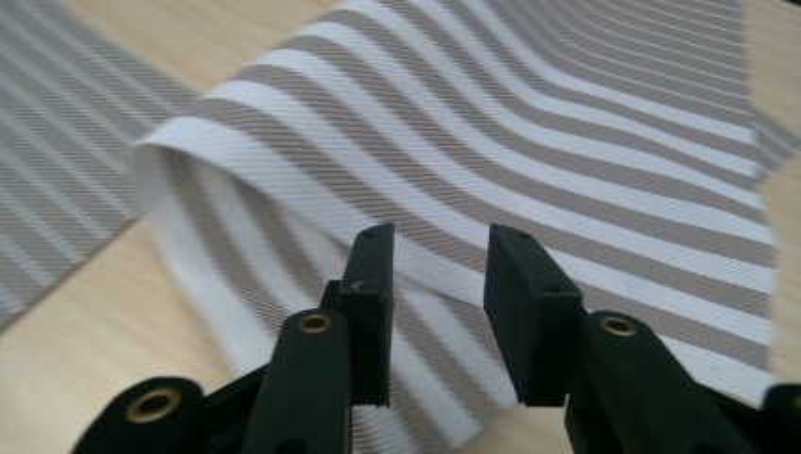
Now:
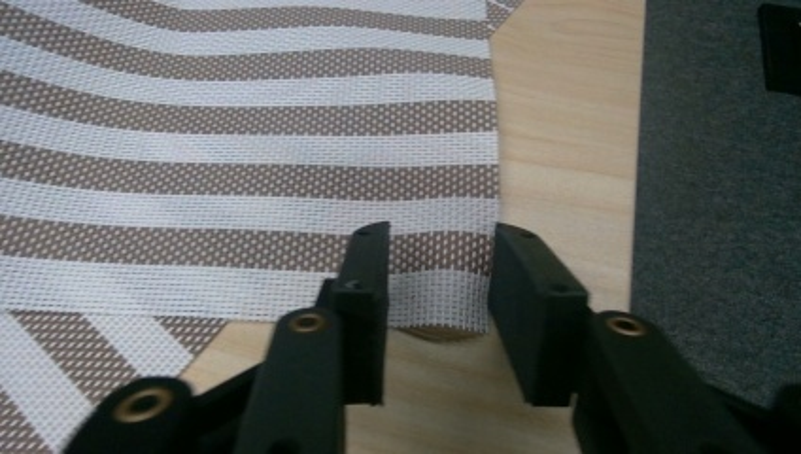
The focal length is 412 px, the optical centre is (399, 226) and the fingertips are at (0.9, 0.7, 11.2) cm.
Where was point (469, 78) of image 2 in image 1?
[735, 188]
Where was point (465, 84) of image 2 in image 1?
[731, 191]
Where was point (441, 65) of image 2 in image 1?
[713, 171]
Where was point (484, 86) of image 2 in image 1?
[748, 195]
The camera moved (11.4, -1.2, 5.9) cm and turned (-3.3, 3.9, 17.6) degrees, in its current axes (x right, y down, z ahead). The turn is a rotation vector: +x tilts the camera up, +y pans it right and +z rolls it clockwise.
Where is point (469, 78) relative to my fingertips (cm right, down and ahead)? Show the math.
Match in image 1: (735, 188)
Lens distortion: small
With the camera's turn undone = (735, 188) rotated by (3.3, -3.9, -17.6) degrees = (666, 74)
Shift in x = 666 - 469 = 197 px
Pixels from centre = 666 - 399 = 267 px
Depth = (focal length * move right - pixels from centre * move ahead) / shift = (412 * 11.4 - 267 * 5.9) / 197 = (4696.8 - 1575.3) / 197 = 3121.5 / 197 = 15.8 cm
Right of the camera = (x - centre x) * depth / focal length = (469 - 399) * 15.8 / 412 = 2.7 cm
Down from the camera = (y - centre y) * depth / focal length = (78 - 226) * 15.8 / 412 = -5.7 cm
Offset = (right, down, depth) - fingertips = (2.7, -5.7, 15.8) - (0.9, 0.7, 11.2) = (1.8, -6.4, 4.6) cm
Would the fingertips close on that exact spot? no
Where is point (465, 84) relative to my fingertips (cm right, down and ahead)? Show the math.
Match in image 1: (731, 191)
Lens distortion: small
With the camera's turn undone = (731, 191) rotated by (3.3, -3.9, -17.6) degrees = (663, 78)
Shift in x = 663 - 465 = 198 px
Pixels from centre = 663 - 399 = 264 px
Depth = (focal length * move right - pixels from centre * move ahead) / shift = (412 * 11.4 - 264 * 5.9) / 198 = (4696.8 - 1557.6) / 198 = 3139.2 / 198 = 15.9 cm
Right of the camera = (x - centre x) * depth / focal length = (465 - 399) * 15.9 / 412 = 2.5 cm
Down from the camera = (y - centre y) * depth / focal length = (84 - 226) * 15.9 / 412 = -5.5 cm
Offset = (right, down, depth) - fingertips = (2.5, -5.5, 15.9) - (0.9, 0.7, 11.2) = (1.6, -6.2, 4.7) cm
Would the fingertips close on that exact spot? no
